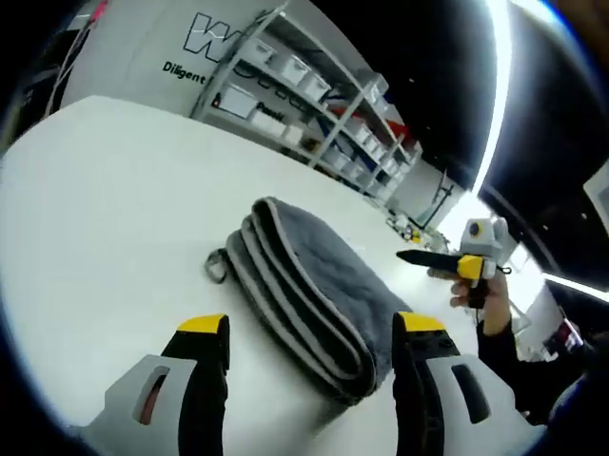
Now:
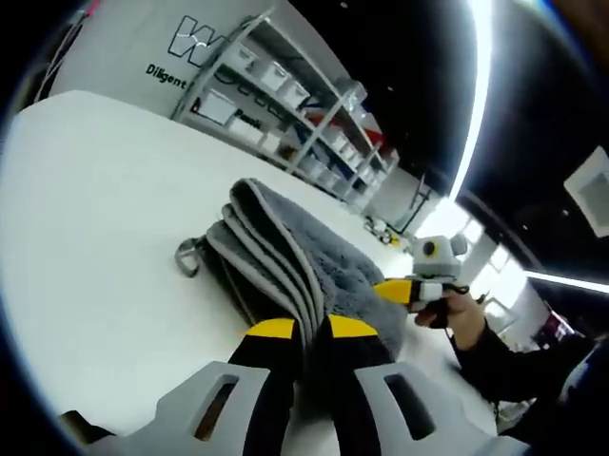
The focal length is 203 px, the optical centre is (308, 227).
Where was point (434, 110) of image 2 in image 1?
[456, 103]
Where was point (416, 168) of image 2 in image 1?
[439, 161]
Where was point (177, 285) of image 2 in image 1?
[205, 291]
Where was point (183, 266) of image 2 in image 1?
[211, 274]
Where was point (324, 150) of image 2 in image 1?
[348, 142]
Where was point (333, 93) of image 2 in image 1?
[354, 85]
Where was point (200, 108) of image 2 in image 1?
[221, 103]
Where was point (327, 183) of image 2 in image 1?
[351, 175]
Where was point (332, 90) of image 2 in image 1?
[353, 83]
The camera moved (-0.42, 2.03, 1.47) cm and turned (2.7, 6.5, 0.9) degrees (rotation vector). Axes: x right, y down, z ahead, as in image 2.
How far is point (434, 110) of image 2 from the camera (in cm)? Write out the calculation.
Match in image 1: (456, 103)
Lens distortion: too large to triangulate
Depth ≈ 232.8 cm
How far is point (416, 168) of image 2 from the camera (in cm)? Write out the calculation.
Match in image 1: (439, 161)
Lens distortion: too large to triangulate
Depth ≈ 507.8 cm
